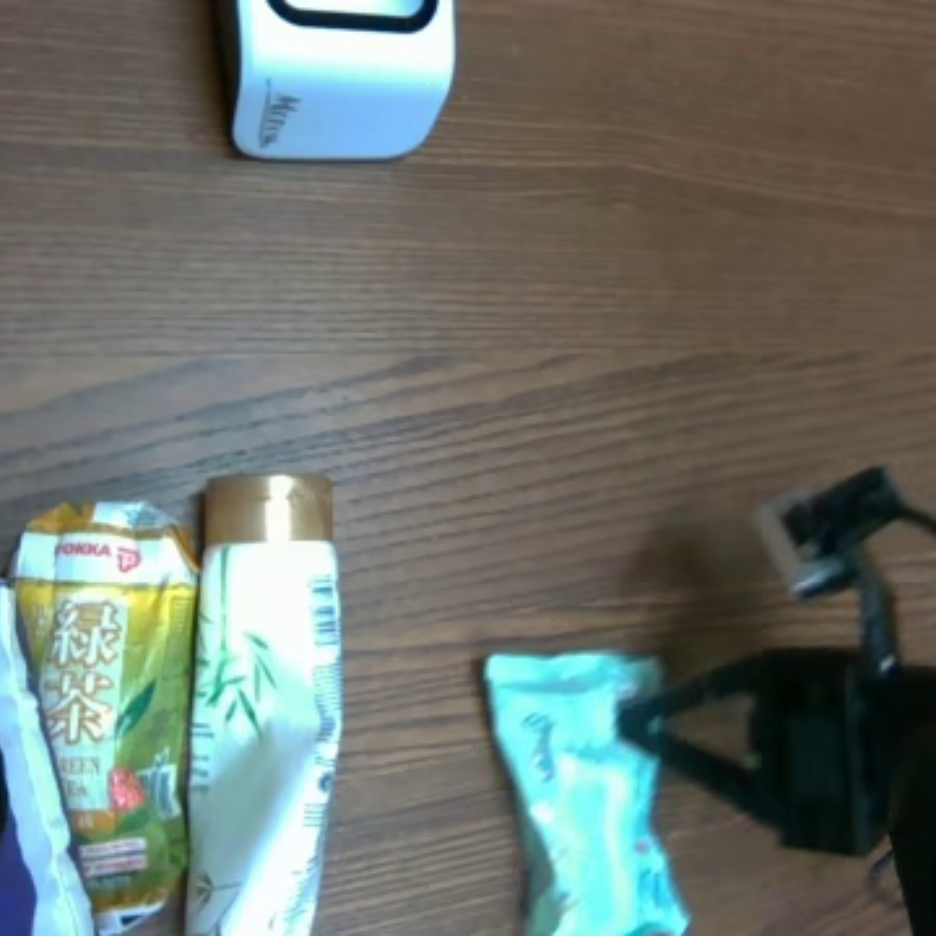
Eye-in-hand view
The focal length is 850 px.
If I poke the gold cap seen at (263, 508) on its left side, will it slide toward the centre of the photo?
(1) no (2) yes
2
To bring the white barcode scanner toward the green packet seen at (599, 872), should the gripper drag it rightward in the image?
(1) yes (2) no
1
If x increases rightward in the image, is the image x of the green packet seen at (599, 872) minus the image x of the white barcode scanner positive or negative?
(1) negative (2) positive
2
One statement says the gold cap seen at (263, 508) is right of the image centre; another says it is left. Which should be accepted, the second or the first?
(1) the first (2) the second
2
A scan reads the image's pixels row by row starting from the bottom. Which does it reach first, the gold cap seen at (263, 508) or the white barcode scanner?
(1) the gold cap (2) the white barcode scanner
1
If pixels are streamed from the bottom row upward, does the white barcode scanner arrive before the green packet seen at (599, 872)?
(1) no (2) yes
1
